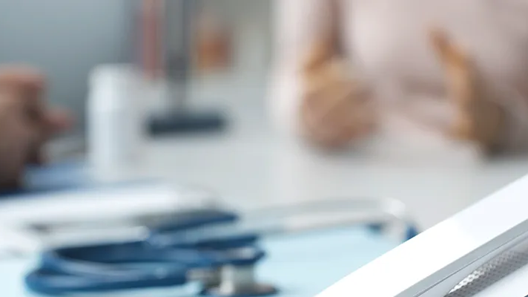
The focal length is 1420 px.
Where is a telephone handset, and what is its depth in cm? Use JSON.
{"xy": [466, 251], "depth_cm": 62.0}
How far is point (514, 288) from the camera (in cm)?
61.2
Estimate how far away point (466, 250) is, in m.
0.62
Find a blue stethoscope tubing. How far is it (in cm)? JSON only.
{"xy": [187, 248], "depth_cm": 83.5}
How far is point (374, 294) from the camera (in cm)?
60.9
